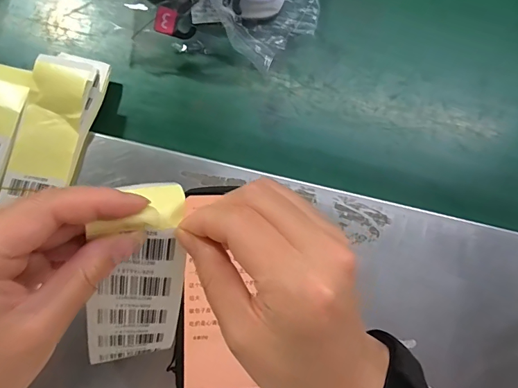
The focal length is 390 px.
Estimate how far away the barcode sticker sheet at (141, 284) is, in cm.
22.0
